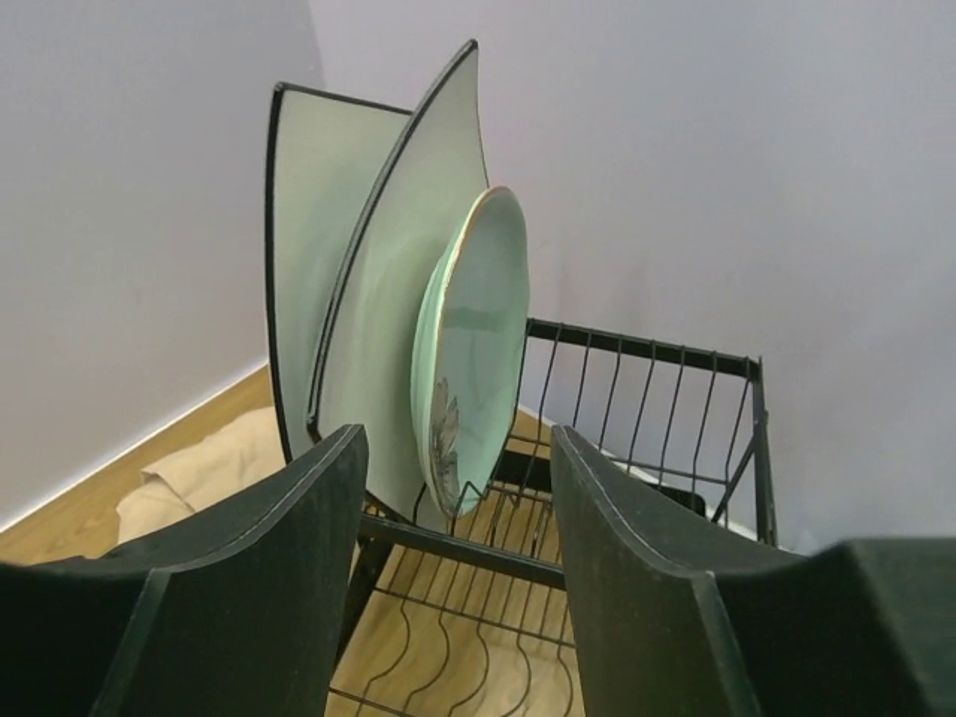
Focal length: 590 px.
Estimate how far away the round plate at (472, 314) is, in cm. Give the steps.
Physical span ≈ 17.8 cm
Edge pixels: (449, 515), (486, 192)
Apparent span = √((486 − 449)² + (515 − 192)²) = 325 px
Distance = focal length × physical span ÷ apparent span = 590 × 17.8 ÷ 325 = 32.3 cm
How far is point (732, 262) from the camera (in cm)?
52.9
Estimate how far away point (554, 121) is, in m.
0.56
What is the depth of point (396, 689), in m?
0.47
